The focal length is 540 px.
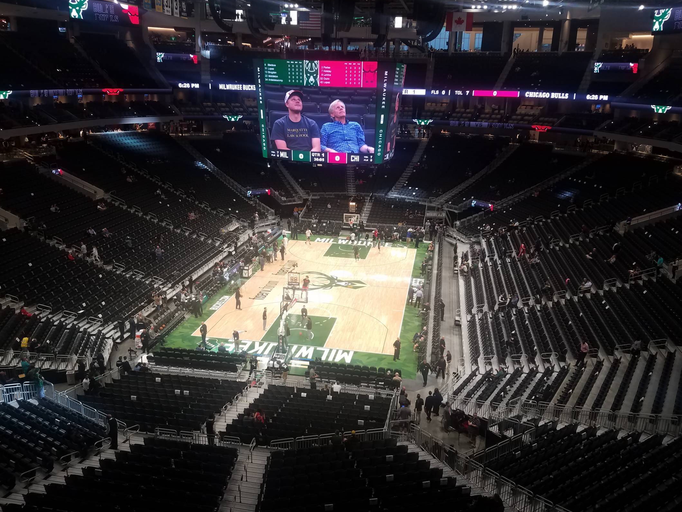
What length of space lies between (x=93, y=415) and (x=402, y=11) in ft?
108

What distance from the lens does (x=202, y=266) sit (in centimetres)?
2712

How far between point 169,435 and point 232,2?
32.1ft

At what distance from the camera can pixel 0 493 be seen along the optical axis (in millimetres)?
9272

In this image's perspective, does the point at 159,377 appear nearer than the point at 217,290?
Yes

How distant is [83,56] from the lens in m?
36.6

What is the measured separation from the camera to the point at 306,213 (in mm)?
39667

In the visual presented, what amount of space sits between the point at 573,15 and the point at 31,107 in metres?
38.7

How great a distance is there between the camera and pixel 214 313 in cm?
2366

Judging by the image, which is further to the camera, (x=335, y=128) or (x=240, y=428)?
(x=335, y=128)

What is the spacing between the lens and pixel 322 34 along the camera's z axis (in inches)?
371

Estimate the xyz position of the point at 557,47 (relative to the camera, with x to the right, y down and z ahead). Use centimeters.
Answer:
(1740, -1672, 4389)

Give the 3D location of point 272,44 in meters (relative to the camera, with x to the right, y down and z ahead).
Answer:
(-6.28, -19.22, 49.03)

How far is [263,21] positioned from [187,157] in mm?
36043

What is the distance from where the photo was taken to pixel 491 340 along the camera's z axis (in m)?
19.9

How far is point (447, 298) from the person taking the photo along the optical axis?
2556 centimetres

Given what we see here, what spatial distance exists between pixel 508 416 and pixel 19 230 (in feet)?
68.2

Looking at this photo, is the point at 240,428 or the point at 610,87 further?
the point at 610,87

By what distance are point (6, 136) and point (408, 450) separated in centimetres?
2645

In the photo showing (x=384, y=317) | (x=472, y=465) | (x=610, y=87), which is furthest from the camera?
(x=610, y=87)

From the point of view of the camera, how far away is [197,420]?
13.5 meters

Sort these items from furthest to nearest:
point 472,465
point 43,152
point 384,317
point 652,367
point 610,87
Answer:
1. point 610,87
2. point 43,152
3. point 384,317
4. point 652,367
5. point 472,465

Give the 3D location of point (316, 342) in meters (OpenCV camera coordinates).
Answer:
(-0.95, 3.36, 21.02)
